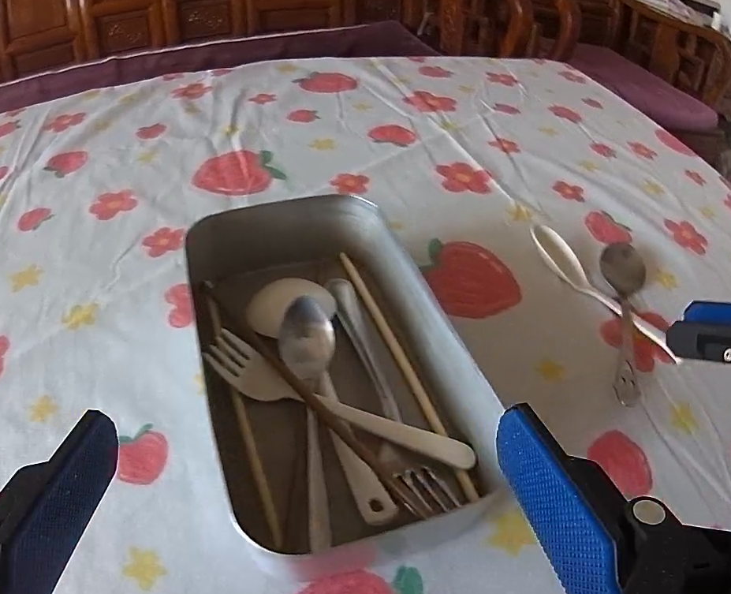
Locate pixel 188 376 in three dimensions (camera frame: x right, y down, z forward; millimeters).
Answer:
(-102, 47, 266)

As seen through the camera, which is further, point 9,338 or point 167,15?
point 167,15

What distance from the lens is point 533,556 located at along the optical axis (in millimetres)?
207

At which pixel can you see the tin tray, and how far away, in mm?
(395, 281), 296 mm

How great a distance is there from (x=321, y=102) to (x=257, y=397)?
16.06 inches

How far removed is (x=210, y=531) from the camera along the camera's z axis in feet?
0.671

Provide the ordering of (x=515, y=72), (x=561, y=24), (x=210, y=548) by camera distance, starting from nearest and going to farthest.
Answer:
(x=210, y=548)
(x=515, y=72)
(x=561, y=24)

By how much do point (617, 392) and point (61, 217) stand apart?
1.495ft

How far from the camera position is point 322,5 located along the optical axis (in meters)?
1.147

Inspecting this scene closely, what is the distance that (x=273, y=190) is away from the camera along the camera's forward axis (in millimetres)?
404

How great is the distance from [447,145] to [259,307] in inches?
11.87

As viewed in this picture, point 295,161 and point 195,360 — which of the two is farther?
point 295,161

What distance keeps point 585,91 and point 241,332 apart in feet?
2.259

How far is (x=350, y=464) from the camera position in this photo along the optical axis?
235 millimetres

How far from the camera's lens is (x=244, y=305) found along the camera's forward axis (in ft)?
1.001

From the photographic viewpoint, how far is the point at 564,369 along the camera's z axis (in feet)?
0.954

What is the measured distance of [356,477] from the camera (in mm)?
229

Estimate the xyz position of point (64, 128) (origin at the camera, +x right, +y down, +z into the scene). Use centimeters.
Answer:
(-36.5, -20.7, 48.6)
